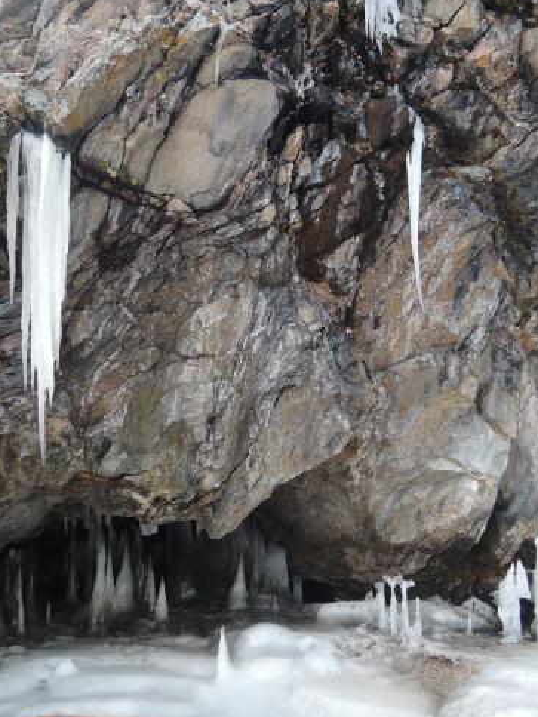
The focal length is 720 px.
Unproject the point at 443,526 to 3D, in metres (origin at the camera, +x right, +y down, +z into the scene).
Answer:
(3.08, 2.99, 13.26)

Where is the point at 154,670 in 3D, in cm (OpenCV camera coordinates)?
(-178, 484, 1118)

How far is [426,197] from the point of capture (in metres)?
11.9

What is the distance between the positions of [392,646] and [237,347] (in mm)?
5362

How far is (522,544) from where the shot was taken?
14411 millimetres

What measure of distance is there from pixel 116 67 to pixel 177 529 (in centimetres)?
1152

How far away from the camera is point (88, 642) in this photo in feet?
41.7

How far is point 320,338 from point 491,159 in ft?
12.7

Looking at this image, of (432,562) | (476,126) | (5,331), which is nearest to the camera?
(5,331)

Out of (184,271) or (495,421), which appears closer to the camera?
(184,271)

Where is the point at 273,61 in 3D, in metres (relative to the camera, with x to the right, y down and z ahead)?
(0.05, -4.18, 10.20)

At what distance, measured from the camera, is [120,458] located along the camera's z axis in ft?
36.4

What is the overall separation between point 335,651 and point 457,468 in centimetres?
378

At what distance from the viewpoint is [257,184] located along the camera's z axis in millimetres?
10524

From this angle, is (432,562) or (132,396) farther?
(432,562)

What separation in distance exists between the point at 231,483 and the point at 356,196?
503cm

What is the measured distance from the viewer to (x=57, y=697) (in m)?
10.2

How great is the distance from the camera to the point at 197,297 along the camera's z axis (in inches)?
425

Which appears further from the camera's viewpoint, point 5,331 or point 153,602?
point 153,602

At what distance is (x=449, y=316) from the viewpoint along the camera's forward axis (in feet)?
40.8

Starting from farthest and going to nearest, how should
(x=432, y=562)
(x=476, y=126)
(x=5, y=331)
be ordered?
(x=432, y=562)
(x=476, y=126)
(x=5, y=331)

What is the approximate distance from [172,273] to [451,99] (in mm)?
5012

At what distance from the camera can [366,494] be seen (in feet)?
43.0
